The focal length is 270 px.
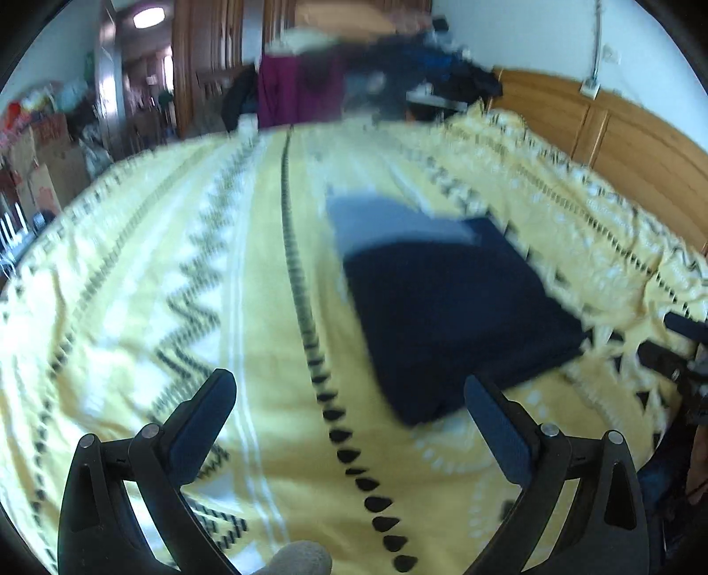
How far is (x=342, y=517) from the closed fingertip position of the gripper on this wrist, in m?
0.133

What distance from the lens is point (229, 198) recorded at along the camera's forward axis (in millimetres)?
523

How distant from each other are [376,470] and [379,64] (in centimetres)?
187.5

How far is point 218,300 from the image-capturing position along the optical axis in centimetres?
30.6

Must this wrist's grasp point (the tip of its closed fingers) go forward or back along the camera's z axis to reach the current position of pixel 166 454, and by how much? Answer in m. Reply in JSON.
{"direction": "back", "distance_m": 0.075}

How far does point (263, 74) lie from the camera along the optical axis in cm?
113.2

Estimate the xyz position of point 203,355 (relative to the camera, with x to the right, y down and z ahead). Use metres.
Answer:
(-0.148, 0.058, 0.249)

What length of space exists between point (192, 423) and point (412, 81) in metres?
1.792

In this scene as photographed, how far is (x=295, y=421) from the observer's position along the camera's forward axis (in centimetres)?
21.5

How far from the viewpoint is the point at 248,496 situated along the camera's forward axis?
16.1 cm

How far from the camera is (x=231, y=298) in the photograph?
31.0cm

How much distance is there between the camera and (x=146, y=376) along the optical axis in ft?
0.720

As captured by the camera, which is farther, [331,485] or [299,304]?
[299,304]

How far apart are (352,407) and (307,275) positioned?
0.601 ft

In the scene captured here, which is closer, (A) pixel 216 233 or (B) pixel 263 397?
(B) pixel 263 397

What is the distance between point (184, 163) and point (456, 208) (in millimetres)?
886

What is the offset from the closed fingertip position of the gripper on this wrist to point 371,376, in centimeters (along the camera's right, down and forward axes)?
(2.1, 4.0, 12.5)

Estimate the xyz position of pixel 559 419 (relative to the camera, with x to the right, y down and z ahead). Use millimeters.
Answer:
(246, 141, 229)

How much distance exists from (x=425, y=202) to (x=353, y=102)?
4.271 feet

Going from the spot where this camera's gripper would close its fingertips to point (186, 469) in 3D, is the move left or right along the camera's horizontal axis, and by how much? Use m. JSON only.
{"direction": "left", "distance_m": 0.049}

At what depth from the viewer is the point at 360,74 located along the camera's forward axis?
4.171ft

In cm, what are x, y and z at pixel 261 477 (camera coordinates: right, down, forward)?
(-6.8, 13.9, 17.5)

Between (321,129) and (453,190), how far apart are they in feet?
2.791

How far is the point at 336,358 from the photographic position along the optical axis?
268mm

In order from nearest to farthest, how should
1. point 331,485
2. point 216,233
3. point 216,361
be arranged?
point 331,485, point 216,361, point 216,233

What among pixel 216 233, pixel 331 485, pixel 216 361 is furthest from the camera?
pixel 216 233

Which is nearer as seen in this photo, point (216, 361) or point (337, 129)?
point (216, 361)
